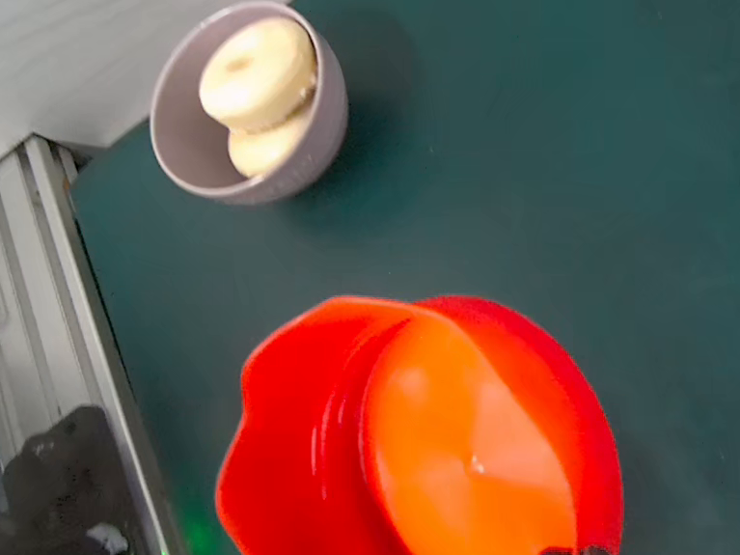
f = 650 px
the depth at pixel <254, 133>? Tell me briefly.
40.9 cm.
Who's closer to the camera, the red lid seen at <420, 479> or pixel <272, 270>? Tell me briefly.
It's the red lid seen at <420, 479>.
Check whether pixel <705, 452> lies at a greater depth than pixel <563, 39>. Reply YES or NO.
NO
Depth check: which is nearer the camera, pixel <543, 256> or pixel <406, 190>? Tell me briefly.
Pixel <543, 256> is closest.
Estimate how far pixel <406, 190> lies from the red lid seen at <420, 479> in the physical scene. Tell me briefly.
About 29.6 cm.
How far does pixel <395, 422> lie from the point of view of this shot? Tell me briefly.
It's roughly 14.1 cm from the lens.
